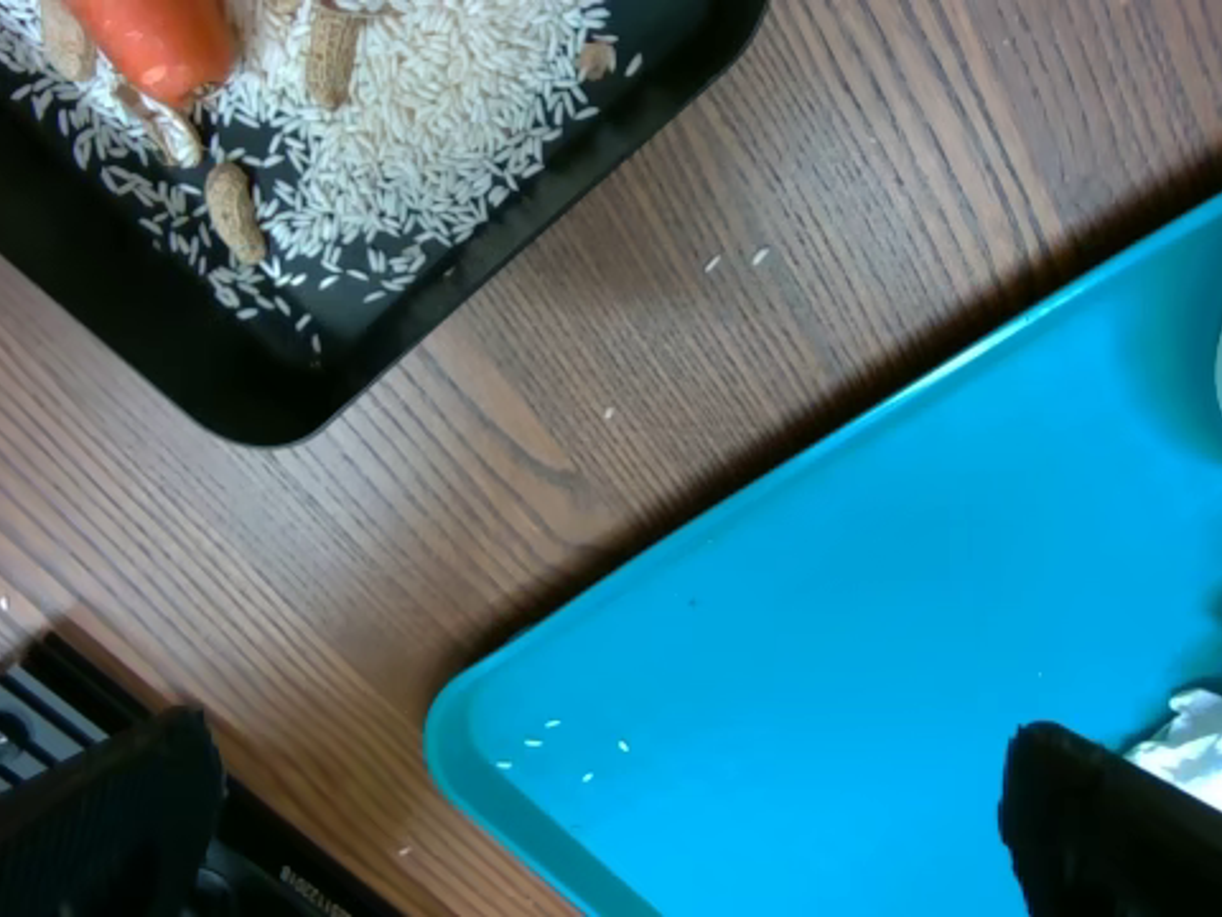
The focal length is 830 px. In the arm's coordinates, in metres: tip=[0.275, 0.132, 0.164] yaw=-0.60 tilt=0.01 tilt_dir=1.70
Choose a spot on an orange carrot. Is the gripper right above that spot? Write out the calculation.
Orange carrot: pixel (154, 39)
Spot straight below the gripper: (616, 323)
Gap right in the picture ≈ -0.106 m
Gap up in the picture ≈ 0.075 m
Picture right, in the arm's axes = (cos(yaw), sin(yaw)) = (cos(-0.60), sin(-0.60)) = (0.825, -0.565)
Picture up, in the arm's axes = (-sin(yaw), cos(yaw)) = (0.565, 0.825)
Move = gap right × picture right + gap up × picture up = -0.106 × (0.825, -0.565) + 0.075 × (0.565, 0.825) = (-0.045, 0.122) m
Target = tip + move = (0.275, 0.132) + (-0.045, 0.122) = (0.230, 0.254) m
Distance to move = √((-0.045)² + 0.122²) = 0.130 m
Lined up (within 0.02 m)? 0.130 ≥ 0.02, so no
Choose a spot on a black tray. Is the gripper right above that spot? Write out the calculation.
Black tray: pixel (281, 383)
Spot straight below the gripper: (616, 323)
Gap right in the picture ≈ -0.102 m
Gap up in the picture ≈ -0.018 m
Picture right, in the arm's axes = (cos(yaw), sin(yaw)) = (cos(-0.60), sin(-0.60)) = (0.825, -0.565)
Picture up, in the arm's axes = (-sin(yaw), cos(yaw)) = (0.565, 0.825)
Move = gap right × picture right + gap up × picture up = -0.102 × (0.825, -0.565) + (-0.018) × (0.565, 0.825) = (-0.094, 0.043) m
Target = tip + move = (0.275, 0.132) + (-0.094, 0.043) = (0.181, 0.175) m
Distance to move = √((-0.094)² + 0.043²) = 0.103 m
Lined up (within 0.02 m)? 0.103 ≥ 0.02, so no
